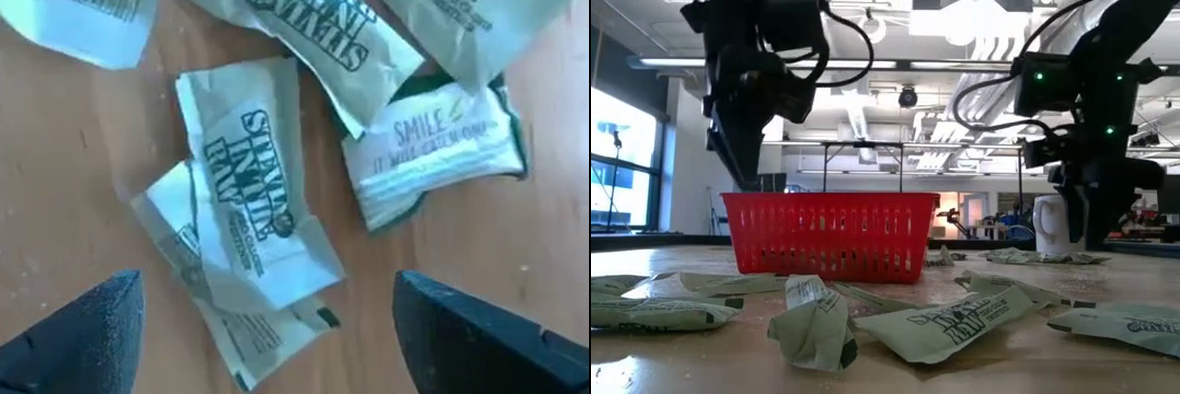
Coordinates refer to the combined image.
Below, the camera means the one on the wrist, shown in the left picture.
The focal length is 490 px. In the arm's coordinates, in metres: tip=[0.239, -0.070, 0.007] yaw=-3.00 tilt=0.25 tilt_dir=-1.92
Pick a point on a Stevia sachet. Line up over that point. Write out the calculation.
Stevia sachet: pixel (243, 189)
Spot straight below the gripper: (265, 273)
Gap right in the picture ≈ -0.005 m
Gap up in the picture ≈ 0.021 m
Picture right, in the arm's axes = (cos(yaw), sin(yaw)) = (cos(-3.00), sin(-3.00)) = (-0.990, -0.141)
Picture up, in the arm's axes = (-sin(yaw), cos(yaw)) = (0.141, -0.990)
Move = gap right × picture right + gap up × picture up = -0.005 × (-0.990, -0.141) + 0.021 × (0.141, -0.990) = (0.008, -0.020) m
Target = tip + move = (0.239, -0.070) + (0.008, -0.020) = (0.247, -0.090) m
Length of the move = √(0.008² + (-0.020)²) = 0.022 m
Lined up already (within 0.02 m)? 0.022 ≥ 0.02, so no
